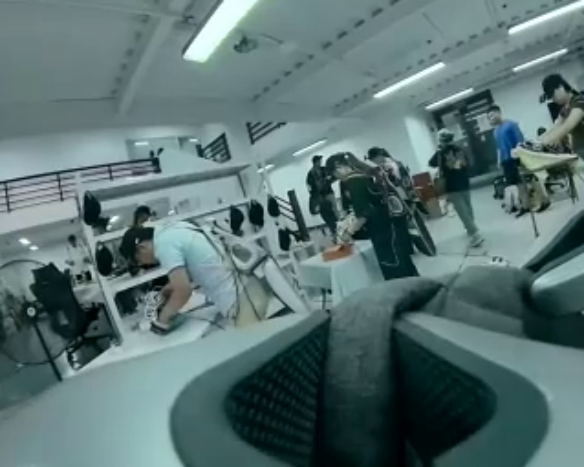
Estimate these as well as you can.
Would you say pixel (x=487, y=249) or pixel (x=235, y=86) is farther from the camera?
pixel (x=235, y=86)
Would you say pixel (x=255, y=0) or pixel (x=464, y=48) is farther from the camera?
pixel (x=464, y=48)
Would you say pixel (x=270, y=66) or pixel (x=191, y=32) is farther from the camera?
pixel (x=270, y=66)
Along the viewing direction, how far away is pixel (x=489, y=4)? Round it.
2.1 metres
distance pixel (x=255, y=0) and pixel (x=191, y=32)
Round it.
0.9 metres
